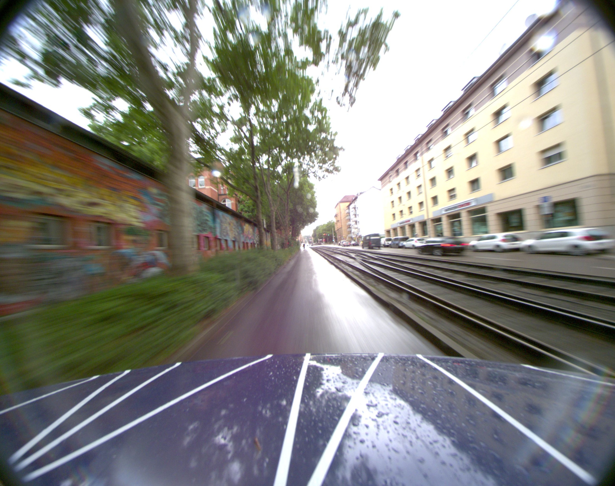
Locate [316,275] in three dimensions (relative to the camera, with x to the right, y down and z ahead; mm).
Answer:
(376, 1541, 10933)

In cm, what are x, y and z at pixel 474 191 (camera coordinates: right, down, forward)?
(1902, -622, 2482)

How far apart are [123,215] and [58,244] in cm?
219

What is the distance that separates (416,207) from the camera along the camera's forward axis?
122ft

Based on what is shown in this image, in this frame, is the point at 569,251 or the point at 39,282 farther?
the point at 569,251

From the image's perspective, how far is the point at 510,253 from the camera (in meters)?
15.9

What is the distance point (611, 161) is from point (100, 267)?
28.2 m

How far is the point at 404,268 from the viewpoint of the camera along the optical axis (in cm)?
1101

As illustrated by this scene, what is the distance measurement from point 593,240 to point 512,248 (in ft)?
14.8

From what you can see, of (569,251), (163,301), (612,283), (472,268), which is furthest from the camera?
(569,251)

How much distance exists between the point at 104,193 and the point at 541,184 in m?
27.7

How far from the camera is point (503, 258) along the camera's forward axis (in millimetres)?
13581

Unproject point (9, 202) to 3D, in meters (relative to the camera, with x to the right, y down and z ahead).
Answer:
(-6.77, -0.97, 4.88)

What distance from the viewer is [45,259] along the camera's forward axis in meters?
5.46

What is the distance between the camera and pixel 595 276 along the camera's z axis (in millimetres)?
7289

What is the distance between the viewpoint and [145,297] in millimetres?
3670

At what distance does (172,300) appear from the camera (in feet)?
13.2

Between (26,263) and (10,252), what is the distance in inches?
13.9

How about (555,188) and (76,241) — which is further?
(555,188)

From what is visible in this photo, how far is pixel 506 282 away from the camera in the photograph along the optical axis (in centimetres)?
651

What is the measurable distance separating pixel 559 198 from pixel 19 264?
28.1 metres

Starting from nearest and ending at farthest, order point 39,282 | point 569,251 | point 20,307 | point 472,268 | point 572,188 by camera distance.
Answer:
point 20,307 → point 39,282 → point 472,268 → point 569,251 → point 572,188

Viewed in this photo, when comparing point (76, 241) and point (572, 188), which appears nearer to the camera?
point (76, 241)
